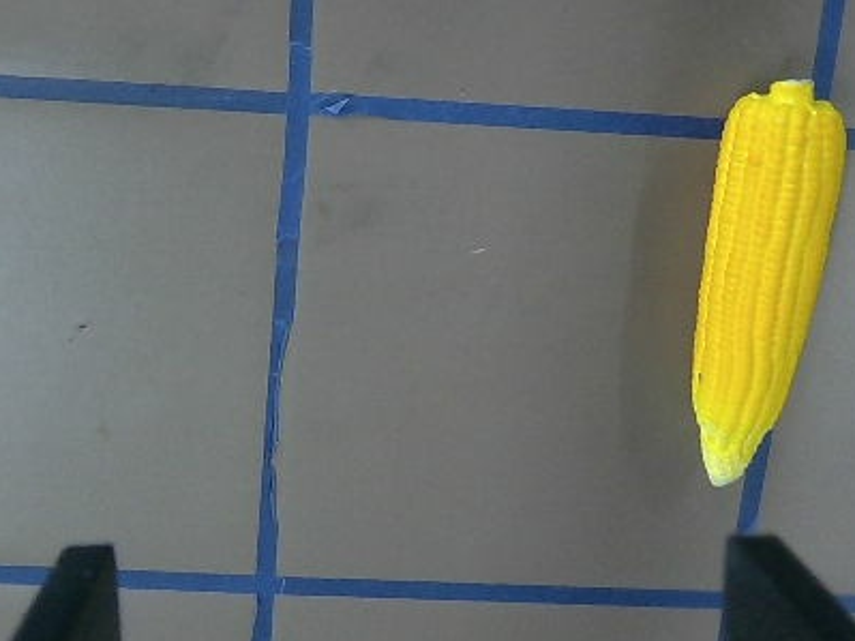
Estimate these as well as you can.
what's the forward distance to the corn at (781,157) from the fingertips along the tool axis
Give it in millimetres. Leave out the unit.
260
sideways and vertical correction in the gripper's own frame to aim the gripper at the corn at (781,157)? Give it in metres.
right: 0.168; up: 0.051
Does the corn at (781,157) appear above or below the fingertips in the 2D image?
above
